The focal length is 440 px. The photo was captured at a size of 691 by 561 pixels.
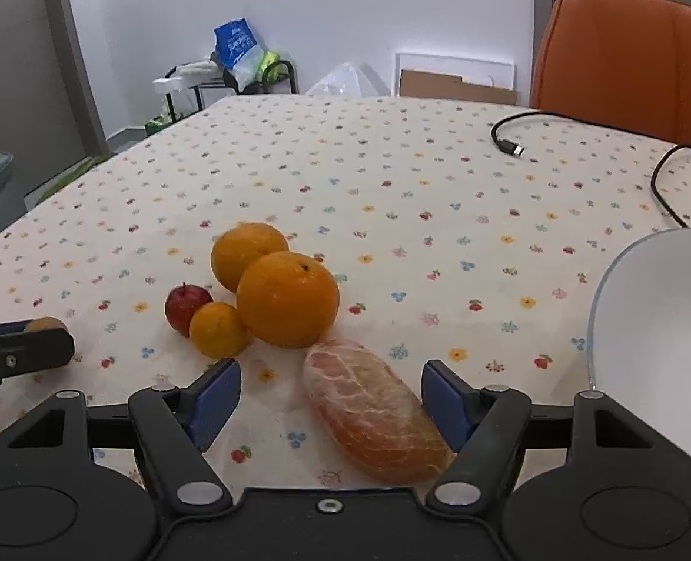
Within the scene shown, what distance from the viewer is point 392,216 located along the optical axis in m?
0.268

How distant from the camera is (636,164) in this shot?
0.308 meters

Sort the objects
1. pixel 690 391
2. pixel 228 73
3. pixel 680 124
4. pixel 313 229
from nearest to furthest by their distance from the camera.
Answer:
pixel 690 391
pixel 313 229
pixel 680 124
pixel 228 73

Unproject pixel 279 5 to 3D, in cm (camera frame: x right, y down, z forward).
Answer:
(-27.5, -117.9, 160.7)

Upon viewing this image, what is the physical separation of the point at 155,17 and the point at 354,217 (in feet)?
7.723

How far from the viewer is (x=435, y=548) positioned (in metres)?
0.047

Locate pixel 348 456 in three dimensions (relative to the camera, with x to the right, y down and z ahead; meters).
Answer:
(0.001, 0.061, 0.145)

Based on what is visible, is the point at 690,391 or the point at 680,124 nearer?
the point at 690,391

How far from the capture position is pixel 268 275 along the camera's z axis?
17.7 centimetres

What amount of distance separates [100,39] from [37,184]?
0.991m

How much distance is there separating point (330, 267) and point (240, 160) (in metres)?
0.173

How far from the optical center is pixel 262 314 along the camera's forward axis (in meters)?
0.176

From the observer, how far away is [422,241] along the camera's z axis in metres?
0.246

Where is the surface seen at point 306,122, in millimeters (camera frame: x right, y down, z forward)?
(-38, -157, 414)

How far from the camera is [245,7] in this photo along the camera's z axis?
1.678 m

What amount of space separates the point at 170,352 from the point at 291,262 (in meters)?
0.075

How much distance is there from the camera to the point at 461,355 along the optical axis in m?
0.182

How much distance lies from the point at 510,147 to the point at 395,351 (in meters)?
0.225

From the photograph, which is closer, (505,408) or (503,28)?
(505,408)

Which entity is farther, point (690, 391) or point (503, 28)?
point (503, 28)

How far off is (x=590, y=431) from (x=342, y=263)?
0.178 m

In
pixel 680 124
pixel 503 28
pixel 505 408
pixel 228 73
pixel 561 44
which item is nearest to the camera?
pixel 505 408

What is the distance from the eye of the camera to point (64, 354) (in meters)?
0.177
